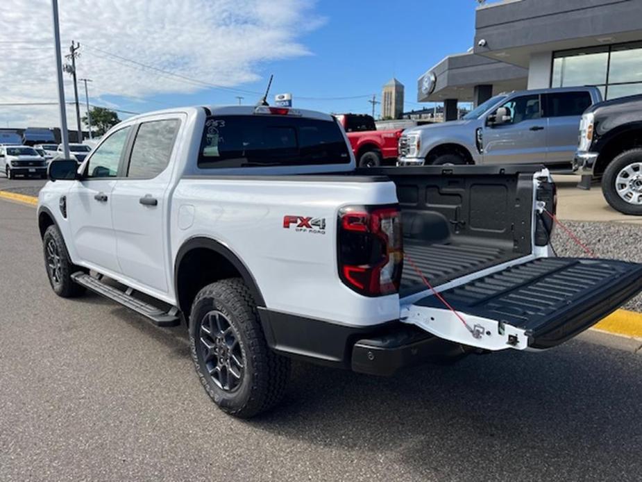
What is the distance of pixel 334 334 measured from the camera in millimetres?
2549

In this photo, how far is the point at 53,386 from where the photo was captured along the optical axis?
3.67m

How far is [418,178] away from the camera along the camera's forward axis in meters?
4.36

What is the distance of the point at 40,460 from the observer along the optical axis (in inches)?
111

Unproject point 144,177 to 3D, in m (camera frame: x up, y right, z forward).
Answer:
(0.49, -1.36, 3.96)

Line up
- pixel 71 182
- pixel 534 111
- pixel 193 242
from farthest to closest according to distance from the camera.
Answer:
pixel 534 111
pixel 71 182
pixel 193 242

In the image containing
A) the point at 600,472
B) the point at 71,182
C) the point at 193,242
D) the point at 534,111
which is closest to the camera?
the point at 600,472

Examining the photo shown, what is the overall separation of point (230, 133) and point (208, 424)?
208 centimetres

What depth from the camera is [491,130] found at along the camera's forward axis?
35.6 ft

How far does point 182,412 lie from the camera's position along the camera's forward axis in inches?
130

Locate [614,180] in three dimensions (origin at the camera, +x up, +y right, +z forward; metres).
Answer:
(0.84, 4.05, 7.11)

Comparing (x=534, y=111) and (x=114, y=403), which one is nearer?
(x=114, y=403)

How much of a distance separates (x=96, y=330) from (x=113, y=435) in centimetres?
196

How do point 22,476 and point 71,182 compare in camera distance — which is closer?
point 22,476

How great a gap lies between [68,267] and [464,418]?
438 centimetres

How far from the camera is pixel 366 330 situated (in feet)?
8.11

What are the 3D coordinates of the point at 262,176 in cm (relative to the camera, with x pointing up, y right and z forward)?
(37, -33, 294)

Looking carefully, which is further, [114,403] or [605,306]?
[114,403]

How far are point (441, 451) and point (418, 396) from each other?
0.66 m

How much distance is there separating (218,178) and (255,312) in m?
0.88

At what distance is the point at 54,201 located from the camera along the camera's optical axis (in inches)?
216

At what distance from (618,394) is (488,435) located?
1155mm

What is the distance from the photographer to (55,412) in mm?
3320
